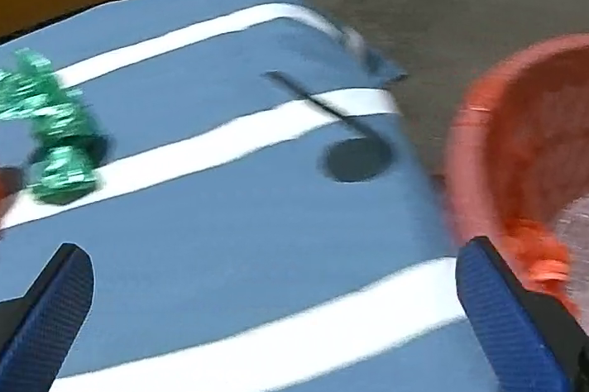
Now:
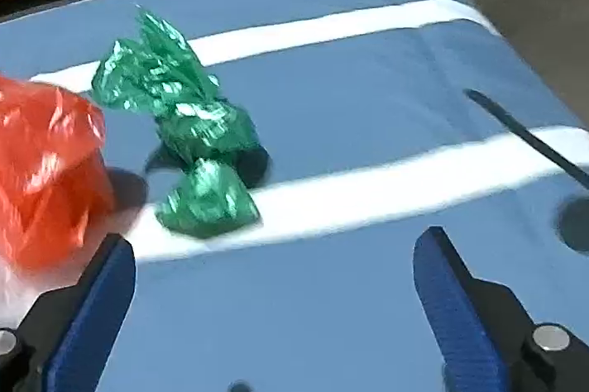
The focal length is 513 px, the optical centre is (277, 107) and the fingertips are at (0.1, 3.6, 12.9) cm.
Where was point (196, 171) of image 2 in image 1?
[52, 154]
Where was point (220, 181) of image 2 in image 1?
[70, 158]
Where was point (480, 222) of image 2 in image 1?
[261, 167]
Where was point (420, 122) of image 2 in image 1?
[228, 102]
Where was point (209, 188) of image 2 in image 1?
[61, 164]
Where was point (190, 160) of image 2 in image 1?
[49, 148]
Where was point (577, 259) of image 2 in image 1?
[341, 188]
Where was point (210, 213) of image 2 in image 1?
[61, 181]
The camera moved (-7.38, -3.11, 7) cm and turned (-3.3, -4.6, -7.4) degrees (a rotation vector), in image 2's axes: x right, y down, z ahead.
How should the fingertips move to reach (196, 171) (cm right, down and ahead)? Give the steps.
Same point in image 1: (52, 154)
Lens distortion: too large to triangulate
Depth by eye ≈ 21.5 cm
Right of the camera = (x - centre x) * depth / focal length = (196 - 277) * 21.5 / 513 = -3.4 cm
Down from the camera = (y - centre y) * depth / focal length = (171 - 107) * 21.5 / 513 = 2.7 cm
From the fingertips = (right, down, depth) - fingertips = (-3.4, 2.7, 21.5) - (0.1, 3.6, 12.9) = (-3.5, -0.9, 8.6) cm
Would closing now pinch that exact spot? no
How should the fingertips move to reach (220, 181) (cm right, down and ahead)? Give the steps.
Same point in image 1: (70, 158)
Lens distortion: too large to triangulate
Depth by eye ≈ 21.1 cm
Right of the camera = (x - centre x) * depth / focal length = (220 - 277) * 21.1 / 513 = -2.3 cm
Down from the camera = (y - centre y) * depth / focal length = (181 - 107) * 21.1 / 513 = 3.0 cm
From the fingertips = (right, down, depth) - fingertips = (-2.3, 3.0, 21.1) - (0.1, 3.6, 12.9) = (-2.4, -0.6, 8.2) cm
Would closing now pinch that exact spot? no
